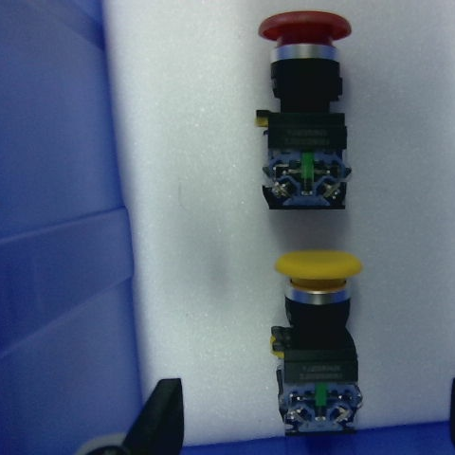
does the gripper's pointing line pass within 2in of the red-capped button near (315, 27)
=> No
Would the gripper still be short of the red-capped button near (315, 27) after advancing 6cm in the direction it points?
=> No
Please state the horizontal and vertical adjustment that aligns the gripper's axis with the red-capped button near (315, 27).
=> 0.1in left; 5.3in up
